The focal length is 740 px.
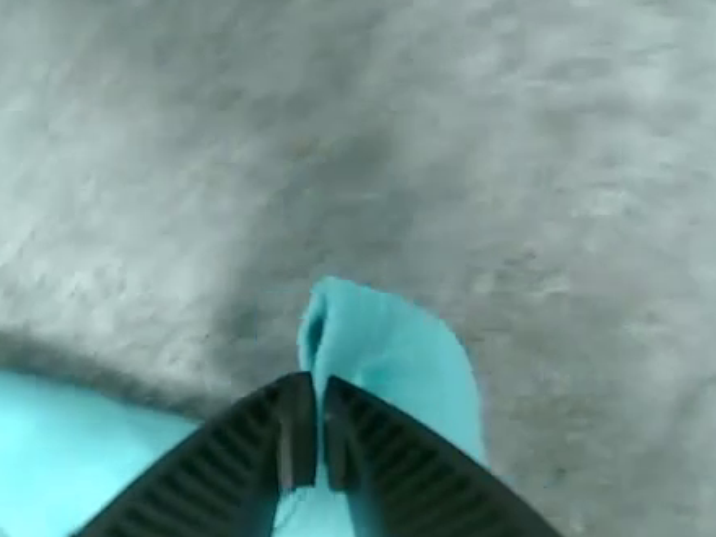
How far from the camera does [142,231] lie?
16.0cm

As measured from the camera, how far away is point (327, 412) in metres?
0.125

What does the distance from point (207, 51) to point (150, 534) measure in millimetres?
87

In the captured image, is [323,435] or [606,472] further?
[606,472]

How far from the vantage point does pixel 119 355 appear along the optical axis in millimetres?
180

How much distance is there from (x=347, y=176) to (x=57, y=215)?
0.205 feet

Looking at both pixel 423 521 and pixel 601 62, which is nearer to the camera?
pixel 423 521

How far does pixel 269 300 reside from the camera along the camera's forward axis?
6.70 inches

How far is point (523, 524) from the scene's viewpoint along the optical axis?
0.306ft

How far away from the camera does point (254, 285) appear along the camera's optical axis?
168mm

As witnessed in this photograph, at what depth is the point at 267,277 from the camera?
167mm

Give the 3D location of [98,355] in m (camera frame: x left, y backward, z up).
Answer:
(0.063, -0.181, -0.021)

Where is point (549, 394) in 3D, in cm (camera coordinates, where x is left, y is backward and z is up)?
(-4.8, -18.6, -3.1)

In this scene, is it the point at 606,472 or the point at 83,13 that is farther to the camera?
the point at 606,472

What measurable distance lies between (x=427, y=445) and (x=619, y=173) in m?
0.076

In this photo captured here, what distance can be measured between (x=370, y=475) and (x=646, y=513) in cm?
13.5

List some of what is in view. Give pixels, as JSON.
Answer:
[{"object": "teal shirt", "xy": [394, 357]}]

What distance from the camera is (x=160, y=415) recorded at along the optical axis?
0.606 feet
